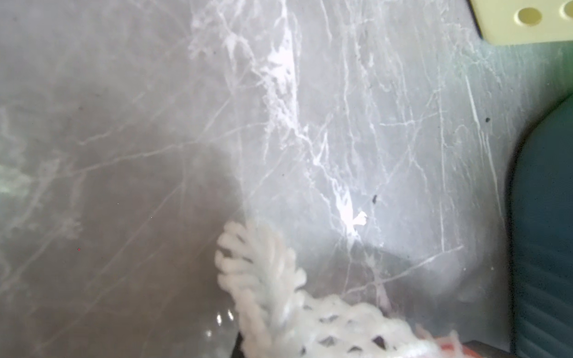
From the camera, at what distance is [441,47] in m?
0.141

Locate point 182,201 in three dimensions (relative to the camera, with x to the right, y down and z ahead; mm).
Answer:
(-30, 6, 88)

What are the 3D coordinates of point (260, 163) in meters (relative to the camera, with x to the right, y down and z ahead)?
(-0.009, -0.005, 0.100)

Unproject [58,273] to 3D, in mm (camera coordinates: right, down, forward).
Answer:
(-55, 21, 75)

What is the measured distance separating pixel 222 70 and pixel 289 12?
0.096 feet

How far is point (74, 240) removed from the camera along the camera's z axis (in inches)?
2.95

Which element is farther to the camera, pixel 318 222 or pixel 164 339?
pixel 318 222

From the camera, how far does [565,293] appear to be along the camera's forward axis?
19.4 centimetres

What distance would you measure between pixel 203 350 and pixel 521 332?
23.4cm

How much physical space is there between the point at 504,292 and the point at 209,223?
227 mm

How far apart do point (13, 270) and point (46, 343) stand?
0.064 feet

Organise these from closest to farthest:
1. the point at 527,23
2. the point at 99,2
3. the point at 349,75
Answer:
the point at 99,2, the point at 349,75, the point at 527,23

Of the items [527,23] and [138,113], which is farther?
[527,23]

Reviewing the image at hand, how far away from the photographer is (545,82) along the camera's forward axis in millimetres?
210

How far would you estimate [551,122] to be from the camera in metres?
0.199

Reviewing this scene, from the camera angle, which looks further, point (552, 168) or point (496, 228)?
point (496, 228)

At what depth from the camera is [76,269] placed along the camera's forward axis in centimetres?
7.7

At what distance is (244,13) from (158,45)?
0.027 m

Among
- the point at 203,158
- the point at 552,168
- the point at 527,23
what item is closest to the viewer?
the point at 203,158

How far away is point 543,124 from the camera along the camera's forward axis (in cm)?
20.2

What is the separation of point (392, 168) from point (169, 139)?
3.78 inches

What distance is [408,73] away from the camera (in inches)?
5.18

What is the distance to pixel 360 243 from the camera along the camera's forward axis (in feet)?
0.445
